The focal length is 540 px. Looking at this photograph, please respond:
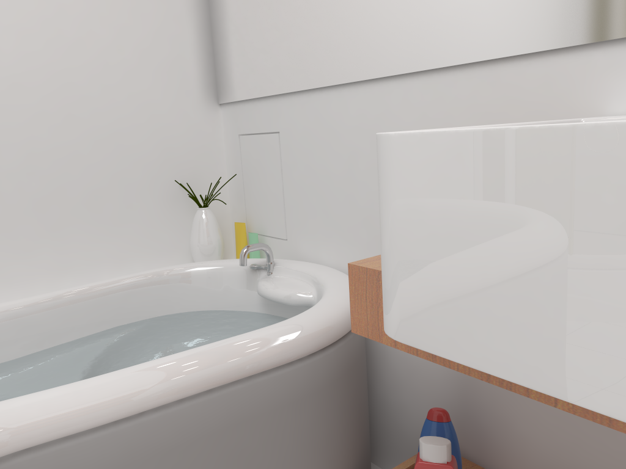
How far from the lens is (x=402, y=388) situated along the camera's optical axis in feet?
4.54

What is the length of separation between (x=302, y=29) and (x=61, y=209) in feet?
2.84

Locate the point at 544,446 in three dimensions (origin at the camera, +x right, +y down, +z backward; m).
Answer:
(0.46, 0.42, -1.08)

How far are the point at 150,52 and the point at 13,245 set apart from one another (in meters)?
0.71

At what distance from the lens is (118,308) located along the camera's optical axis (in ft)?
4.84

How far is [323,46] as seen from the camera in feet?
4.57

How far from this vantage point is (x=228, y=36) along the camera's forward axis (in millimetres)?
1744

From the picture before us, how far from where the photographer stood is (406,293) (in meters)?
0.55

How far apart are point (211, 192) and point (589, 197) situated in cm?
160

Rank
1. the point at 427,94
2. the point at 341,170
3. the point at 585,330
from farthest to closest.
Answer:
1. the point at 341,170
2. the point at 427,94
3. the point at 585,330

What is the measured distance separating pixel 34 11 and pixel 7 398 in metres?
1.03

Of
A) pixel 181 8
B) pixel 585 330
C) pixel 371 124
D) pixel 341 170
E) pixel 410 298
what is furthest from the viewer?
pixel 181 8

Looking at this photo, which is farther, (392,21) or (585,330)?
(392,21)

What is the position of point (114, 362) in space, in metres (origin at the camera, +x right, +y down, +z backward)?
(-0.46, 0.30, -1.26)

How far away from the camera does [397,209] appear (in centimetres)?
54

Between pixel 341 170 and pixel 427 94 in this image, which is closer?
pixel 427 94

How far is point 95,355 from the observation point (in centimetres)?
130

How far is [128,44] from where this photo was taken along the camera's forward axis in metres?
1.66

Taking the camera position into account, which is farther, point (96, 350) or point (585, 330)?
point (96, 350)

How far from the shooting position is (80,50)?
1576 mm

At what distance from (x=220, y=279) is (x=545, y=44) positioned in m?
1.05

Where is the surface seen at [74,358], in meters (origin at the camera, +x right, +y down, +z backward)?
(-0.57, 0.30, -1.30)

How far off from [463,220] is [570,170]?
0.34ft
